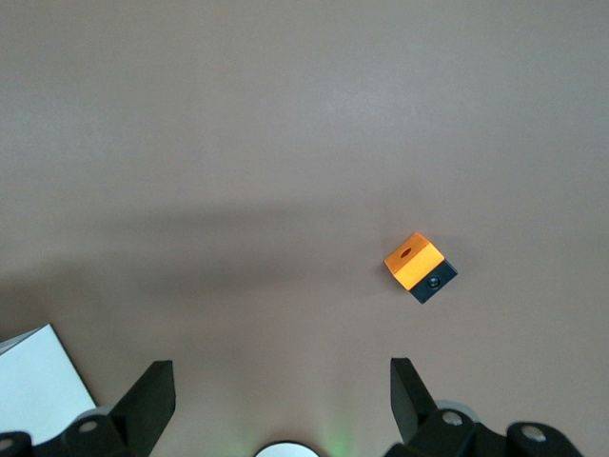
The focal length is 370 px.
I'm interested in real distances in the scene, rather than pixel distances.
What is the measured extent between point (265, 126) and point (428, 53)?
0.261 m

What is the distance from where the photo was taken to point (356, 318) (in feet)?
2.070

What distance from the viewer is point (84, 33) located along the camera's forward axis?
53.4 centimetres

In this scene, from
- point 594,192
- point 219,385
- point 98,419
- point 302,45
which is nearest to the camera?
point 98,419

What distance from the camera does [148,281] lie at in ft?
2.035

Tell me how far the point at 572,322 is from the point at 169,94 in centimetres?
75.9

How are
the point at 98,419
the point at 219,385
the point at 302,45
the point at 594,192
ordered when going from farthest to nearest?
1. the point at 219,385
2. the point at 594,192
3. the point at 302,45
4. the point at 98,419

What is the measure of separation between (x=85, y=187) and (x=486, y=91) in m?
0.640

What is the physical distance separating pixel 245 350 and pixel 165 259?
0.211 m

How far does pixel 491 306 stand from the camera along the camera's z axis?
2.040 ft

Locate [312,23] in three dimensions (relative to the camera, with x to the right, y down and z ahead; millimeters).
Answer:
(8, -297, 526)

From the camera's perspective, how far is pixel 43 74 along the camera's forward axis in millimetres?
548

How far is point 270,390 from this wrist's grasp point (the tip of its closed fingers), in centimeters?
55.5

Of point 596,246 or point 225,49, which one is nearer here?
point 225,49

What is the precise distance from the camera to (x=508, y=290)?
0.615 m

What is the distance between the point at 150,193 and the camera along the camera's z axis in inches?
23.12

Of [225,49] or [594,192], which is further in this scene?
[594,192]

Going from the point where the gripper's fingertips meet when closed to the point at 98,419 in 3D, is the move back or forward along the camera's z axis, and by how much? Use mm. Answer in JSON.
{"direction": "back", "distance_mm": 58}

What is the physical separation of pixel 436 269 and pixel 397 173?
0.158 meters

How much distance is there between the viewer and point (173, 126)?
56.3 centimetres

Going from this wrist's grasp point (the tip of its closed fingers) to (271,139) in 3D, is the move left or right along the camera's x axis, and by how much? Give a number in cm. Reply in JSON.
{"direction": "left", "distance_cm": 4.3}

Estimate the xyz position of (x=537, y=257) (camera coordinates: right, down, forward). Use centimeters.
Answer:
(37.9, 4.5, 60.1)

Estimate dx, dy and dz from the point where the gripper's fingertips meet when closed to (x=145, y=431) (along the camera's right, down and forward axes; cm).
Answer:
(-4.5, 0.9, -3.9)

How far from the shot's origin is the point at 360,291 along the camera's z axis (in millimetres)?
619

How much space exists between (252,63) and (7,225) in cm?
48.1

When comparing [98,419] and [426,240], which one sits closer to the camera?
[98,419]

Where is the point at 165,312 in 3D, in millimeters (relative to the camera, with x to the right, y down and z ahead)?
(-244, 143, 633)
